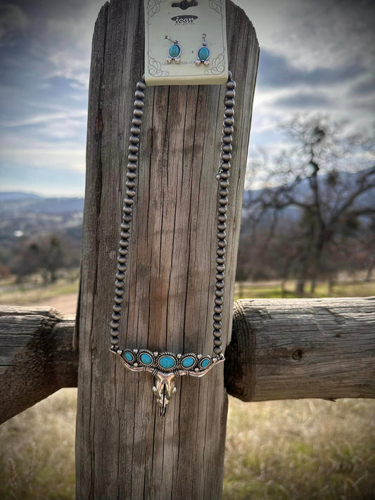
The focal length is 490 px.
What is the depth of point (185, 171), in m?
0.39
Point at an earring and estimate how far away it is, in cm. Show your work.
Location: (203, 53)
Opposite edges: (198, 65), (205, 33)
Apparent size = sqrt((205 - 198)^2 + (65 - 33)^2) = 33 px
Physical size: about 2.5 cm
Depth = focal length * physical size / apparent size = 490 * 2.5 / 33 = 37.1 cm
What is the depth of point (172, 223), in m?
0.40
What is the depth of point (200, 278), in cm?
40.6
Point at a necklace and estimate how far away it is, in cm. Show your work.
Location: (155, 359)
Opposite edges: (161, 415), (229, 72)
Apparent size = sqrt((229 - 161)^2 + (415 - 72)^2) = 350 px
Physical size: about 28.2 cm
Depth = focal length * physical size / apparent size = 490 * 28.2 / 350 = 39.5 cm
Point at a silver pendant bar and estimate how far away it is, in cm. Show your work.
Location: (166, 369)
Opposite edges: (110, 349), (222, 361)
Apparent size = sqrt((222 - 110)^2 + (361 - 349)^2) = 113 px
Physical size: about 9.1 cm
Depth = focal length * physical size / apparent size = 490 * 9.1 / 113 = 39.5 cm
